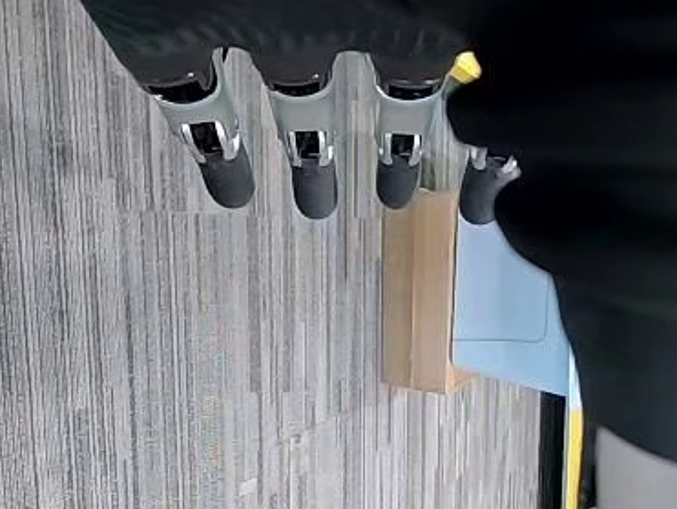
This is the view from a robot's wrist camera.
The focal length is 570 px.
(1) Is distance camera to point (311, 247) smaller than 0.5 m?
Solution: no
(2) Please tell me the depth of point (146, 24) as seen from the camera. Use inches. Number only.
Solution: 3.6
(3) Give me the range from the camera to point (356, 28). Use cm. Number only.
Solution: 9.2
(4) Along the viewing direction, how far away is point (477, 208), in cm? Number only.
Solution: 18.8
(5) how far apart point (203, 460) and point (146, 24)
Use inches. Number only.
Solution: 29.7
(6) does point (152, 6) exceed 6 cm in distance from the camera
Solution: yes
